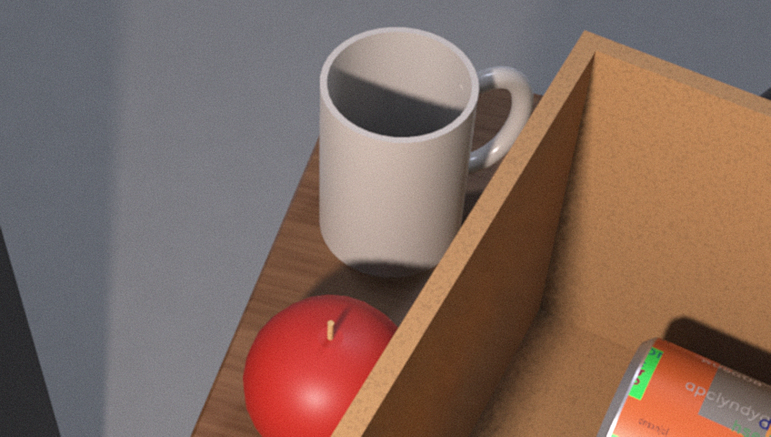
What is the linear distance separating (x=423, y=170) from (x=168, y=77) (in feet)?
4.412

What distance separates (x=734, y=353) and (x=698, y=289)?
0.039 meters

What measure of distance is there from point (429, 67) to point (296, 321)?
5.61 inches

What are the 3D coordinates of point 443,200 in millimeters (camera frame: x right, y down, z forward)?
(26, -8, 626)

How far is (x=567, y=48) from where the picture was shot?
196.2 cm

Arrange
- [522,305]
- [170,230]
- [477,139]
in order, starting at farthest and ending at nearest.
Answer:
[170,230], [477,139], [522,305]

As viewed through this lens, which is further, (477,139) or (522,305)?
(477,139)

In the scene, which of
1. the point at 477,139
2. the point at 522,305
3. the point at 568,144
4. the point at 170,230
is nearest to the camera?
the point at 568,144

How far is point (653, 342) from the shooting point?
0.557m

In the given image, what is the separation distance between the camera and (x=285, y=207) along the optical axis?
1.768 meters

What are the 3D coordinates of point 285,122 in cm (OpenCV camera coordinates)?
(-13.2, -12.7, 185.7)

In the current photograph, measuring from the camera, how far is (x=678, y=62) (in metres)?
1.954

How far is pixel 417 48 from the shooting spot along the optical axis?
2.070ft

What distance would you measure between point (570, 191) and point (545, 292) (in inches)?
2.87

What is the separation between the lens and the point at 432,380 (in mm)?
479

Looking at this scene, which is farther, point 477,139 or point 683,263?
point 477,139

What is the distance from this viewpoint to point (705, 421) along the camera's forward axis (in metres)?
0.529

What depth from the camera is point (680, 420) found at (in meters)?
0.530

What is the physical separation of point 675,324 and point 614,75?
13.8 centimetres

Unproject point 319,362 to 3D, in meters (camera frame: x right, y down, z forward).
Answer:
(-0.026, 0.057, 0.552)

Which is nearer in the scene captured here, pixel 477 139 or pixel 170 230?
pixel 477 139

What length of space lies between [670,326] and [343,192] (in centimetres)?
15.5

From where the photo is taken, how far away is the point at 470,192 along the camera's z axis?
693 mm
